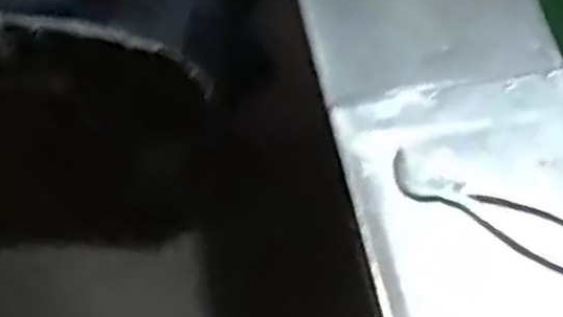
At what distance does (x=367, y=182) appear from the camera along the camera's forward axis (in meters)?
0.703

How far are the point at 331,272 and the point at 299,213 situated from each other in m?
0.131

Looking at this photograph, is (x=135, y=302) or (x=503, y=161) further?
(x=135, y=302)

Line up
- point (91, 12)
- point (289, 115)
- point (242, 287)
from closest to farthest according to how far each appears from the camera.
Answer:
point (91, 12) < point (289, 115) < point (242, 287)

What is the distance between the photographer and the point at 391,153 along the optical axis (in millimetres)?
704

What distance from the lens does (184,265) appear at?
1.472 metres

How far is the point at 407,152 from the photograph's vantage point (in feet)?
2.342

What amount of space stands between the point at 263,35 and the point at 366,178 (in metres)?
0.648

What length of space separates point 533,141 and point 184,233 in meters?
0.848

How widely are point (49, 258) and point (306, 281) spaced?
44.3 centimetres

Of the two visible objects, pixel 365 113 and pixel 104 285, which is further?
pixel 104 285

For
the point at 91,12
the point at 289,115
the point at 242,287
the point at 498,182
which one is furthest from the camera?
the point at 242,287

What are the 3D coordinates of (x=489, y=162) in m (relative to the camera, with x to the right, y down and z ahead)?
(0.180, 0.003, 0.714)

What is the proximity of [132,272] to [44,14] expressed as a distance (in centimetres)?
55.8

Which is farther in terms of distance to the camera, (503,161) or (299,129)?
(299,129)

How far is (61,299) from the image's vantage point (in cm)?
146.0

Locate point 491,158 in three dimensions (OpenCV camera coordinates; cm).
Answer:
(18.3, 0.0, 71.7)

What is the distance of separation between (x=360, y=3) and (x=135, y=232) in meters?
0.797

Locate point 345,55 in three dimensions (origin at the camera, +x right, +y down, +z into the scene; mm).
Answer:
(59, -93, 766)

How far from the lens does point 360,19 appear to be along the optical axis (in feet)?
2.566

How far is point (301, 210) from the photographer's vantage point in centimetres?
140.8

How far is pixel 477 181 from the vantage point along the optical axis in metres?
0.703

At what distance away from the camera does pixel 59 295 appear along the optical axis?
145.9 centimetres
